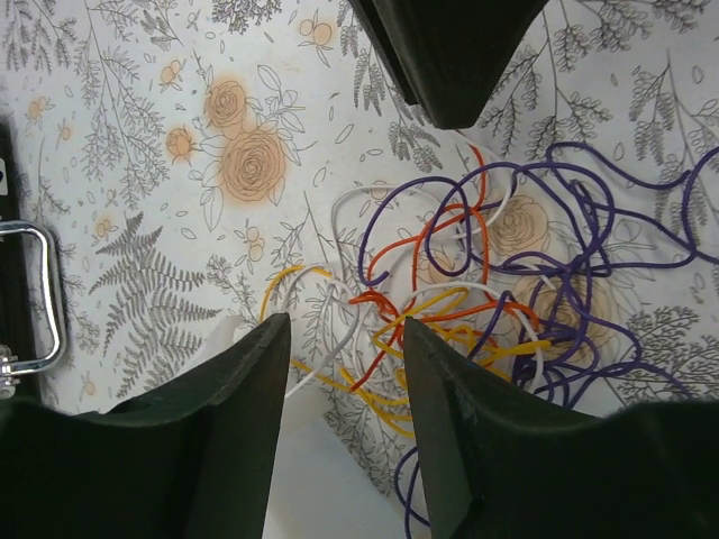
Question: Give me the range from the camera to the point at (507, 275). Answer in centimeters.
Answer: 19.0 centimeters

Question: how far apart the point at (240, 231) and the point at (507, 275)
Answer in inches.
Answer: 5.6 inches

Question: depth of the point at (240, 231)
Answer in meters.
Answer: 0.245 meters

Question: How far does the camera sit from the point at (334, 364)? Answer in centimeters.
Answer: 22.2 centimeters

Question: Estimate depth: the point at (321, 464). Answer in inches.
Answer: 7.4 inches

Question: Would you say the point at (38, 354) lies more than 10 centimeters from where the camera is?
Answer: yes

